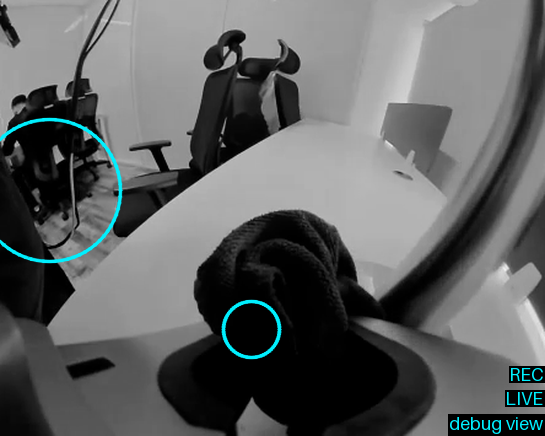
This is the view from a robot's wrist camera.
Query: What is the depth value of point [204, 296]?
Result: 76 millimetres
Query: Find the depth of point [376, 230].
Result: 259 millimetres
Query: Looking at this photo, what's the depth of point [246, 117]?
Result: 1295 millimetres
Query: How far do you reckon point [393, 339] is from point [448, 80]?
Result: 1208 millimetres
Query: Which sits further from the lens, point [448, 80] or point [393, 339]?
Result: point [448, 80]
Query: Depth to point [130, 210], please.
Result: 652 millimetres
